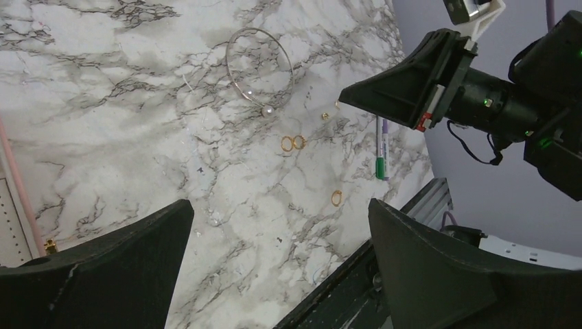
(1) Suppose the stud at (325, 115) is slid to the left in the camera's view while the gripper stays still. Relative to the gripper, is the stud at (325, 115) moving away from it or toward it?
Solution: toward it
(2) Swiping the stud at (325, 115) toward the gripper: right or left, from the camera's view?
Solution: left
